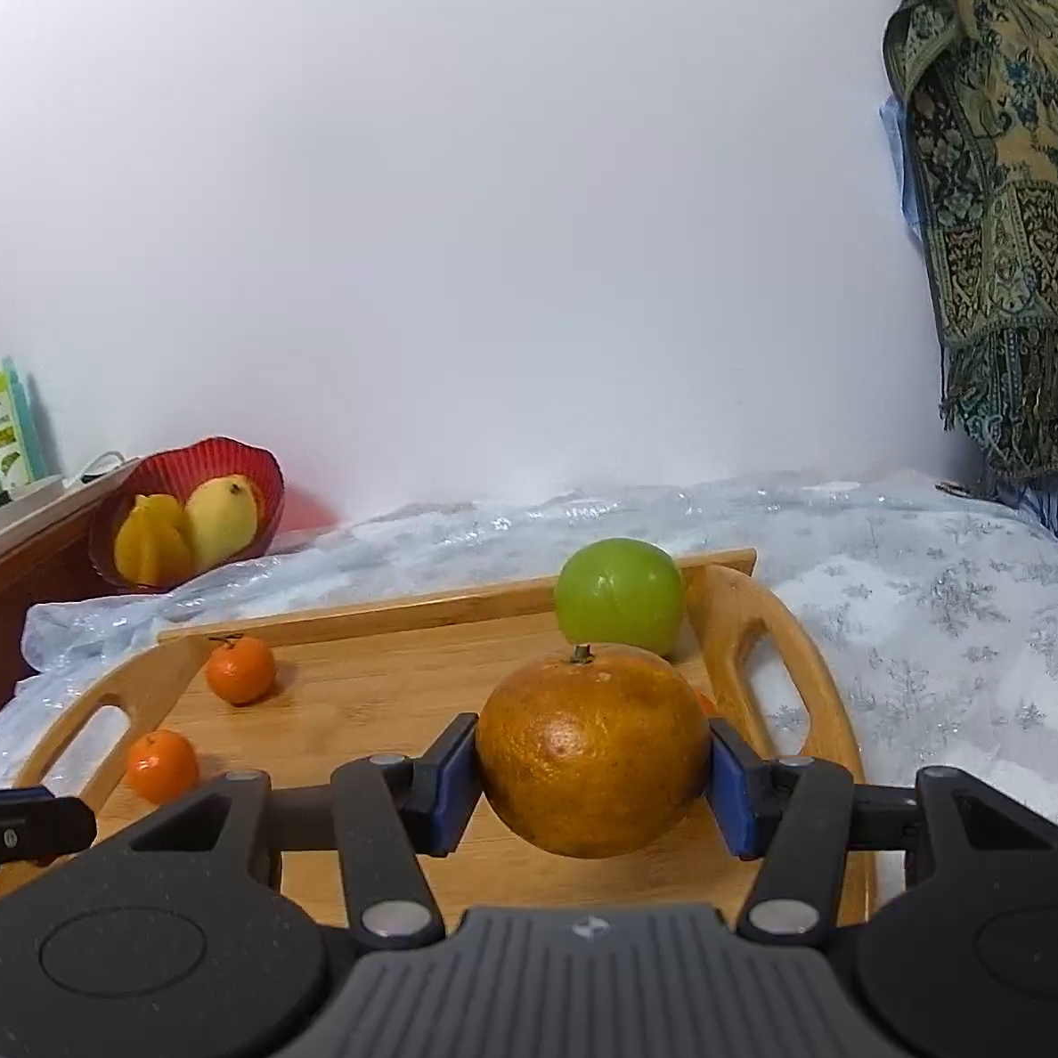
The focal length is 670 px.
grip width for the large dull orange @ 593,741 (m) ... 0.04
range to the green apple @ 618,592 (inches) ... 11
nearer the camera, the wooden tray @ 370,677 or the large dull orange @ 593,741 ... large dull orange
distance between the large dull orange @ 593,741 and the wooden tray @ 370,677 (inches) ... 10
